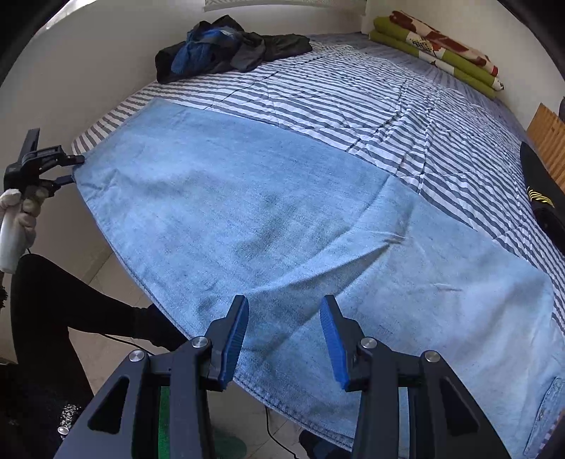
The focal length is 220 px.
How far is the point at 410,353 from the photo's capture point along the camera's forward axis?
12.6cm

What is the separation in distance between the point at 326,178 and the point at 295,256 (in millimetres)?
84

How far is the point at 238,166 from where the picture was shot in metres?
0.218

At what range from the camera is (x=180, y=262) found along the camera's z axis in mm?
172

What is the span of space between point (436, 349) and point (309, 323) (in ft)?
0.349

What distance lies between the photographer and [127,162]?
247mm

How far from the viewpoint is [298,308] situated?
145 mm

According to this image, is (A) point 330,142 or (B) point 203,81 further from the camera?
(B) point 203,81

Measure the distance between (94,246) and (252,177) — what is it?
0.897 m

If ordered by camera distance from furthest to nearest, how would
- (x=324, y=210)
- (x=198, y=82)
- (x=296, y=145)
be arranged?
1. (x=198, y=82)
2. (x=296, y=145)
3. (x=324, y=210)

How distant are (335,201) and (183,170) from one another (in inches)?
6.84

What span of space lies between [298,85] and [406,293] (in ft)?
1.280

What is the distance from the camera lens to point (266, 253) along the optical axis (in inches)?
6.52

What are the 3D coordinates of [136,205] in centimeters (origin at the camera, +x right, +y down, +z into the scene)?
(-16.6, -4.6, 20.5)

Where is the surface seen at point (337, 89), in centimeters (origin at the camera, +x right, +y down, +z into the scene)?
(10.0, -28.8, 31.8)

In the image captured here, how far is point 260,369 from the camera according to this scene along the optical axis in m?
0.128

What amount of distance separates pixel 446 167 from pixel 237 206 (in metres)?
0.281

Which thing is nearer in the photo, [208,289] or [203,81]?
[208,289]

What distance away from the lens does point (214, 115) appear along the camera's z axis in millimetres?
277

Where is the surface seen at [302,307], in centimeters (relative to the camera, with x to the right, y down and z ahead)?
(1.3, 4.2, 14.5)

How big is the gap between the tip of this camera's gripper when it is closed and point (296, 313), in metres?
0.019

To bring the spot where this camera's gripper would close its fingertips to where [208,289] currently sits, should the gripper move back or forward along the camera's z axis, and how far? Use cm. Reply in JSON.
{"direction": "forward", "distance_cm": 2.8}

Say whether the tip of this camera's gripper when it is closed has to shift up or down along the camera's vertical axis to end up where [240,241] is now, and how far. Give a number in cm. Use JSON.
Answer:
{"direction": "up", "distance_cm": 4.0}

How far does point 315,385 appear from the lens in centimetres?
12.2

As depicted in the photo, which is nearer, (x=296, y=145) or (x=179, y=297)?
(x=179, y=297)

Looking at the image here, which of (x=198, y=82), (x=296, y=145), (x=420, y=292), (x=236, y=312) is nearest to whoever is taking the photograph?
(x=236, y=312)

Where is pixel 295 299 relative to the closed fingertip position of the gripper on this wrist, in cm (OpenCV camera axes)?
(0.8, 0.0, 1.8)
